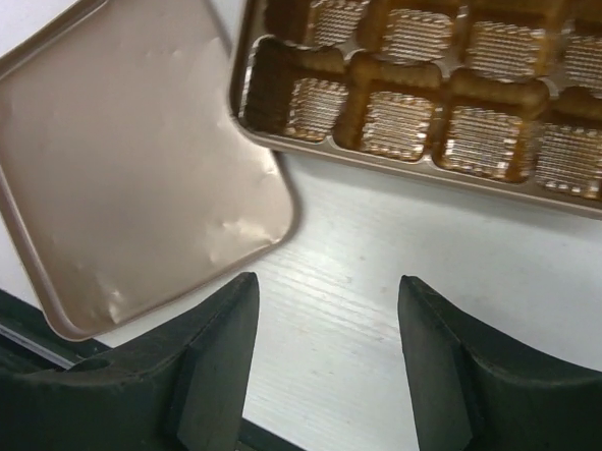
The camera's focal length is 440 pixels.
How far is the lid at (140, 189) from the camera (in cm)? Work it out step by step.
Physical size ~ 19.0 cm
Opposite edges: (64, 12), (185, 294)
Apparent size = sqrt((185 - 64)**2 + (294 - 12)**2) = 307 px
Distance = focal length * physical size / apparent size = 440 * 19.0 / 307 = 27.2 cm
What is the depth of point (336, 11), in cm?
22.8
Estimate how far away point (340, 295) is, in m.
0.25
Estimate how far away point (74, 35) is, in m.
0.28
